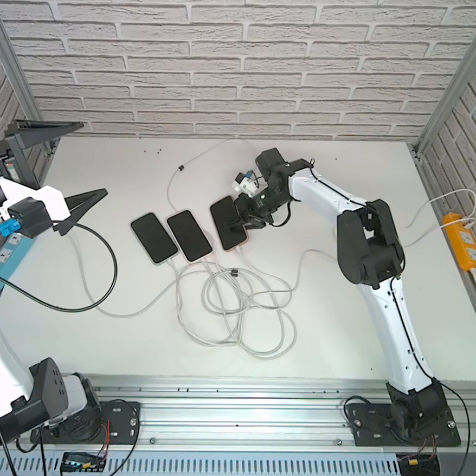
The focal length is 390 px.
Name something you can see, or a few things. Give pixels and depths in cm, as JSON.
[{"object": "phone with pink case", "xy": [186, 230], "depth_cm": 101.8}, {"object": "long white charging cable", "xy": [252, 312], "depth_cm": 88.8}]
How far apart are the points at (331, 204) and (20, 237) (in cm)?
74.5
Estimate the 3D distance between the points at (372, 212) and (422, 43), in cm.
57.0
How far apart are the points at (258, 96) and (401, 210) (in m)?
0.51
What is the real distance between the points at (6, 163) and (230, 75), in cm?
75.2
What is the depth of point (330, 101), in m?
1.14
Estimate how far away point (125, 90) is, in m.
1.11
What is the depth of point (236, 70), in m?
1.05
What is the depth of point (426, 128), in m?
1.20
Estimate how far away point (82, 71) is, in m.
1.06
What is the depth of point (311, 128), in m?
1.22
